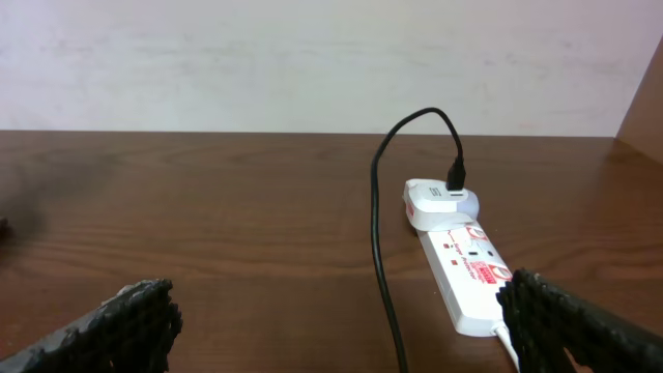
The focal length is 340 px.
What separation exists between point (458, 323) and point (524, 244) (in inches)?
6.07

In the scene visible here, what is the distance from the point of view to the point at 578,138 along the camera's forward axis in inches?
24.32

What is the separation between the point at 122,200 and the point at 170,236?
0.11 m

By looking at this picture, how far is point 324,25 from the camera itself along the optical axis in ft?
1.74

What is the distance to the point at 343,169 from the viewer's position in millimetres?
500

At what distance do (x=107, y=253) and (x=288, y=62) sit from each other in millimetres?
384

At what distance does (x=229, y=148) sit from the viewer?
0.56 meters

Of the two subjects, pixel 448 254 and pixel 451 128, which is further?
pixel 451 128

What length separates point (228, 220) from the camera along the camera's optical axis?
39.4 centimetres

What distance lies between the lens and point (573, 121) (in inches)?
24.40

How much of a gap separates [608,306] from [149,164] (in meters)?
0.58

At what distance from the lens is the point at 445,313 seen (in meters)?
0.28

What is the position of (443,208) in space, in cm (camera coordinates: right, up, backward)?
(11.4, -2.4, -33.1)

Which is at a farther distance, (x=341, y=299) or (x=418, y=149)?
(x=418, y=149)

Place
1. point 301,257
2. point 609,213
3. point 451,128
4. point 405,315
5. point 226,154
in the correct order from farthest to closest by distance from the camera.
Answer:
point 451,128 > point 226,154 > point 609,213 > point 301,257 > point 405,315

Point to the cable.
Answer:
(378, 258)

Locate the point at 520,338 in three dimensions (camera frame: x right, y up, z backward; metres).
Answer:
(0.051, -0.040, -0.088)

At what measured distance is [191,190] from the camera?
449 millimetres
